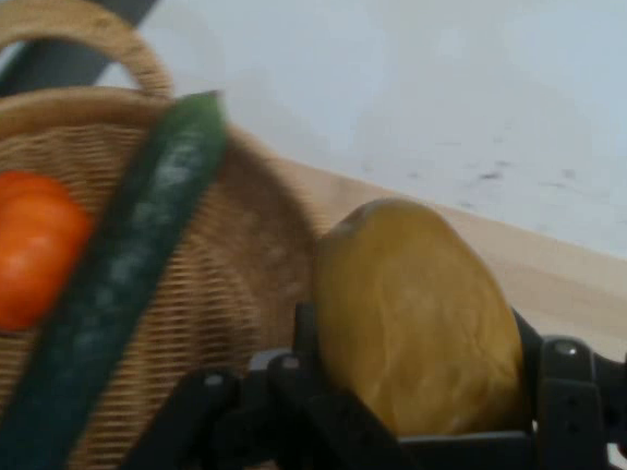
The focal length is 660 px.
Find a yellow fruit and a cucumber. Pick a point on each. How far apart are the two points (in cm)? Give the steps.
Yellow fruit: pixel (417, 329), depth: about 13.6 cm
Cucumber: pixel (107, 294), depth: about 28.0 cm
Difference in the image plane: about 10.1 cm
Depth difference = 28.0 - 13.6 = 14.4 cm
Total distance = sqrt(difference in the image plane^2 + depth difference^2) = sqrt(10.1^2 + 14.4^2) = 17.6 cm
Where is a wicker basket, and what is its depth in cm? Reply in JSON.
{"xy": [232, 284], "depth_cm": 36.4}
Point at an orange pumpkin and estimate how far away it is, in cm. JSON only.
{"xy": [8, 249], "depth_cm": 30.8}
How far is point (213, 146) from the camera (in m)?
0.301
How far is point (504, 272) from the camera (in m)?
0.364
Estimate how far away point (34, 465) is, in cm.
26.4
